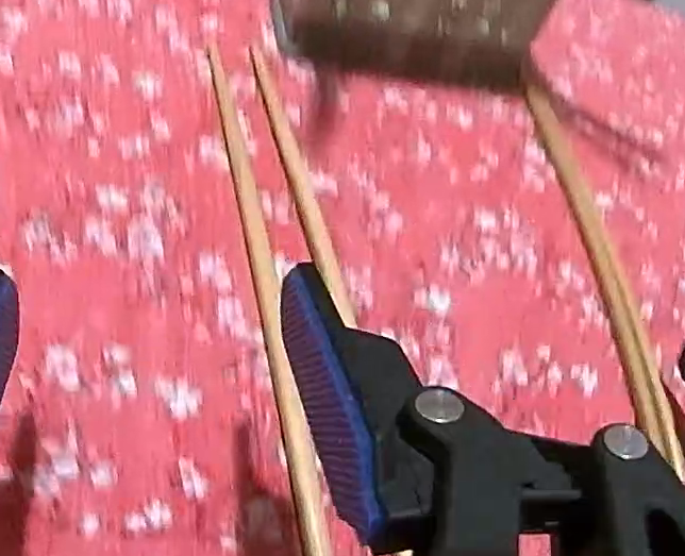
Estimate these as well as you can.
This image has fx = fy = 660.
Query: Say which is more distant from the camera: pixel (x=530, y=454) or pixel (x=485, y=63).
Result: Pixel (x=485, y=63).
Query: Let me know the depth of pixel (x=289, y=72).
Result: 11 inches.
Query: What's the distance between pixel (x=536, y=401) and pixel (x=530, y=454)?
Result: About 6 inches, straight-line.
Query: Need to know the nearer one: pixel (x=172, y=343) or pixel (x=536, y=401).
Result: Pixel (x=172, y=343) is closest.
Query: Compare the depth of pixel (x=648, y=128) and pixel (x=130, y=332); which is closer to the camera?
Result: Pixel (x=130, y=332) is nearer the lens.
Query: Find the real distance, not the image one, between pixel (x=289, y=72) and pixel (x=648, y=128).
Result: Somewhere around 9 inches.
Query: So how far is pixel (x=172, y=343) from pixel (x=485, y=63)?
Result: 8 inches
